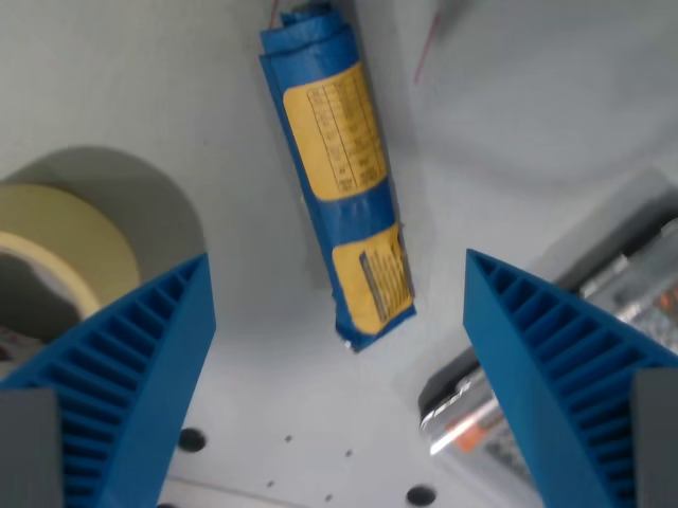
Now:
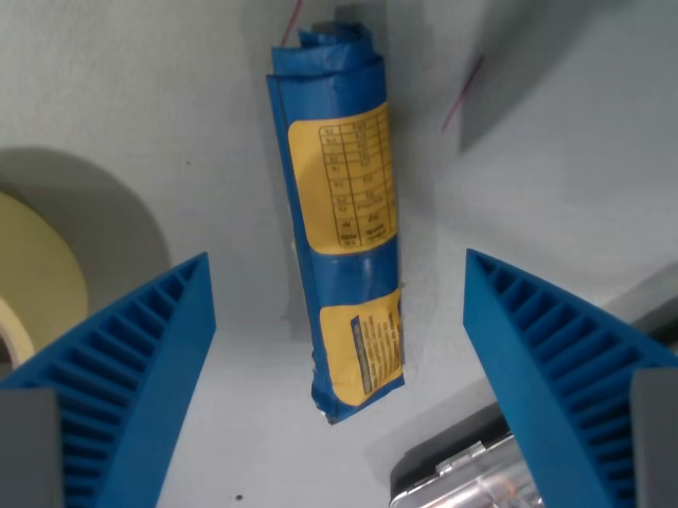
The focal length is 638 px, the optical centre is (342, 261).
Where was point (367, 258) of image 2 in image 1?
[364, 199]
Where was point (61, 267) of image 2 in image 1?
[113, 244]
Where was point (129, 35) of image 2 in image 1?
[144, 40]
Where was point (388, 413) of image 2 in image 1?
[407, 344]
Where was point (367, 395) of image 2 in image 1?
[383, 323]
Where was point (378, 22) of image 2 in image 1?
out of view
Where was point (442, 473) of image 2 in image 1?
[461, 392]
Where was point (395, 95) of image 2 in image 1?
[370, 58]
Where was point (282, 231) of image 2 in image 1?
[292, 191]
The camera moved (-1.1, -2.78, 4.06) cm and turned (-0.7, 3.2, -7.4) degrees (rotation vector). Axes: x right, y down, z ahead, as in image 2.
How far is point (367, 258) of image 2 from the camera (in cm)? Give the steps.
In image 1: (364, 199)
Lens distortion: small
With the camera's turn undone = (364, 199) rotated by (0.7, -3.2, 7.4) degrees = (337, 192)
Parallax in y = 192 - 258 = -66 px
Pixels from centre = 192 - 261 = -69 px
Depth = (focal length * move down - pixels from centre * move ahead) / parallax = (638 * (-2.78) - (-69) * 4.06) / (-66) = (-1773.64 - (-280.14)) / (-66) = -1493.5 / (-66) = 22.6 cm
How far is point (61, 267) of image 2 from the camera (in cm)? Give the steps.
In image 1: (113, 244)
Lens distortion: small
With the camera's turn undone = (113, 244) rotated by (0.7, -3.2, 7.4) degrees = (77, 203)
Parallax in y = 203 - 267 = -64 px
Pixels from centre = 203 - 261 = -58 px
Depth = (focal length * move down - pixels from centre * move ahead) / parallax = (638 * (-2.78) - (-58) * 4.06) / (-64) = (-1773.64 - (-235.48)) / (-64) = -1538.16 / (-64) = 24.0 cm
